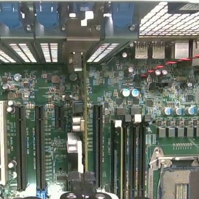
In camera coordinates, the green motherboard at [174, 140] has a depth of 26 cm.
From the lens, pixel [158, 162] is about 26 cm away.
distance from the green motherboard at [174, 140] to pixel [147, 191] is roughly 6 cm
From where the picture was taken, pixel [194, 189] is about 27 cm away.
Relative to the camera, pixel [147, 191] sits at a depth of 26 cm.
